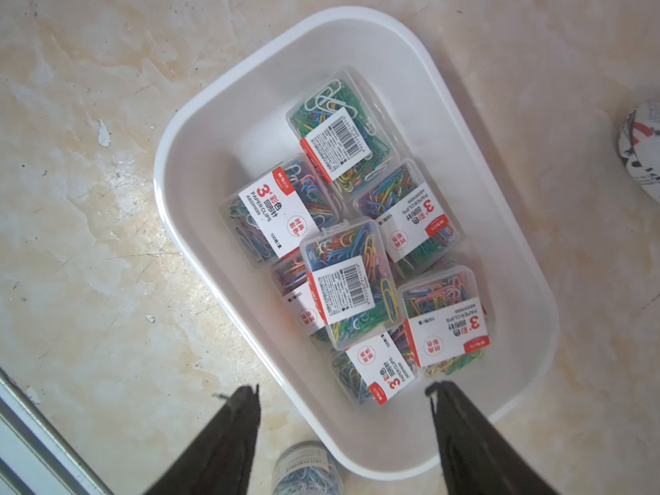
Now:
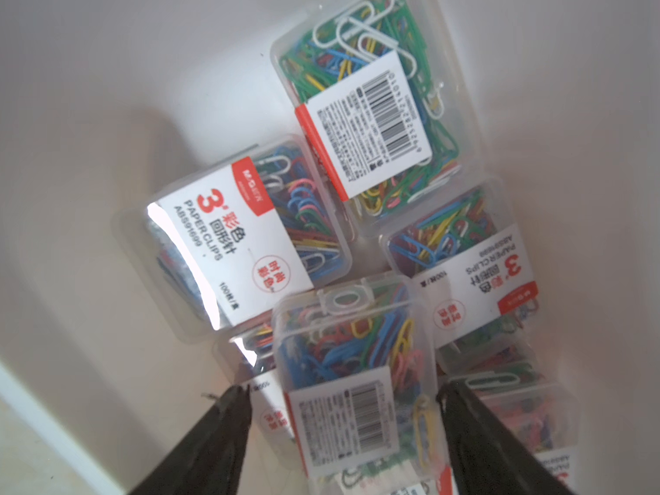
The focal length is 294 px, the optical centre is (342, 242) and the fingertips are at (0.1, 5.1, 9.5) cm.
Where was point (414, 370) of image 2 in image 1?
[379, 267]
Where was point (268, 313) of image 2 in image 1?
[296, 250]
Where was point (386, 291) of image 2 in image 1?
[358, 222]
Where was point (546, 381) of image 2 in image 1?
[458, 268]
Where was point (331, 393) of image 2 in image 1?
[333, 271]
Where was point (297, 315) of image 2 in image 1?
[311, 238]
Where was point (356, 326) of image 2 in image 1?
[342, 240]
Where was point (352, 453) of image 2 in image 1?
[349, 307]
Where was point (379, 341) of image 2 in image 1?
[355, 245]
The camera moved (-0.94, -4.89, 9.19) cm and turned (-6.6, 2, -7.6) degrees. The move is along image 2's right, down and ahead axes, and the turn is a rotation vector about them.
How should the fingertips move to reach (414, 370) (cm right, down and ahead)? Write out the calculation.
Match in image 1: (379, 267)
Lens distortion: small
Without the rotation = (379, 267) rotated by (6.6, -2, 7.6) degrees = (367, 237)
Shift in y = 237 - 370 = -133 px
Pixels from centre = 237 - 242 = -5 px
Depth = (focal length × move down - pixels from centre × move ahead) / shift = (294 × (-4.89) - (-5) × 9.19) / (-133) = (-1437.66 - (-45.95)) / (-133) = -1391.71 / (-133) = 10.5 cm
Right of the camera ≈ 2.6 cm
Down from the camera ≈ 4.3 cm
Offset = (right, down, depth) - fingertips = (2.6, 4.3, 10.5) - (0.1, 5.1, 9.5) = (2.5, -0.8, 1.0) cm
Between the fingers? maybe
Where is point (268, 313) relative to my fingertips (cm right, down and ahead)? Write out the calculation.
Match in image 1: (296, 250)
Lens distortion: small
Without the rotation = (296, 250) rotated by (6.6, -2, 7.6) degrees = (287, 209)
Shift in y = 209 - 313 = -104 px
Pixels from centre = 209 - 242 = -33 px
Depth = (focal length × move down - pixels from centre × move ahead) / shift = (294 × (-4.89) - (-33) × 9.19) / (-104) = (-1437.66 - (-303.27)) / (-104) = -1134.39 / (-104) = 10.9 cm
Right of the camera ≈ -2.8 cm
Down from the camera ≈ 2.5 cm
Offset = (right, down, depth) - fingertips = (-2.8, 2.5, 10.9) - (0.1, 5.1, 9.5) = (-2.9, -2.6, 1.4) cm
Between the fingers? no
